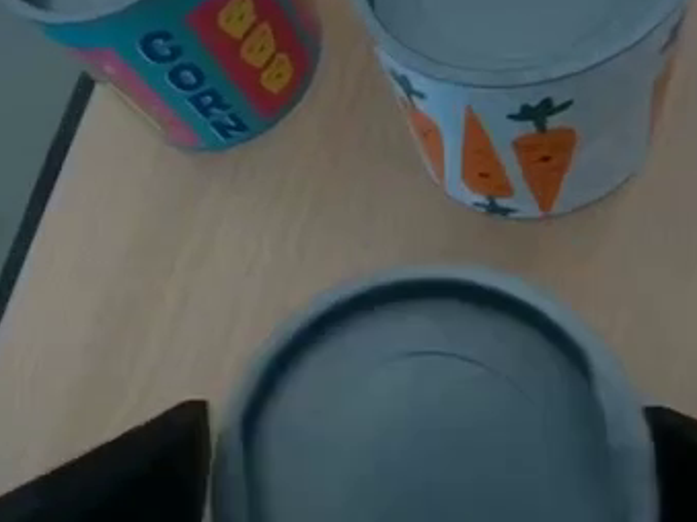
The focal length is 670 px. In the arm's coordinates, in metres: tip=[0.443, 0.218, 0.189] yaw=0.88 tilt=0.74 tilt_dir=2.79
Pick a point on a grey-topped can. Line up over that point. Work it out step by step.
Grey-topped can: at (432, 471)
Going straight down, the gripper lands at: (439, 440)
Gap right in the picture ≈ 0.002 m
Gap up in the picture ≈ -0.007 m
Picture right, in the arm's axes = (cos(yaw), sin(yaw)) = (cos(0.88), sin(0.88)) = (0.637, 0.771)
Picture up, in the arm's axes = (-sin(yaw), cos(yaw)) = (-0.771, 0.637)
Move = gap right × picture right + gap up × picture up = 0.002 × (0.637, 0.771) + (-0.007) × (-0.771, 0.637) = (0.007, -0.003) m
New position = tip + move = (0.443, 0.218) + (0.007, -0.003) = (0.450, 0.215) m
Length of the move = √(0.007² + (-0.003)²) = 0.008 m
Lined up to begin with (within 0.02 m)? 0.008 < 0.02, so yes
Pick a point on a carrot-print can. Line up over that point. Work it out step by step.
Carrot-print can: at (533, 62)
Going straight down, the gripper lands at: (439, 440)
Gap right in the picture ≈ 0.021 m
Gap up in the picture ≈ 0.062 m
Picture right, in the arm's axes = (cos(yaw), sin(yaw)) = (cos(0.88), sin(0.88)) = (0.637, 0.771)
Picture up, in the arm's axes = (-sin(yaw), cos(yaw)) = (-0.771, 0.637)
Move = gap right × picture right + gap up × picture up = 0.021 × (0.637, 0.771) + 0.062 × (-0.771, 0.637) = (-0.034, 0.056) m
New position = tip + move = (0.443, 0.218) + (-0.034, 0.056) = (0.409, 0.274) m
Length of the move = √((-0.034)² + 0.056²) = 0.066 m
Lined up to begin with (within 0.02 m)? 0.066 ≥ 0.02, so no
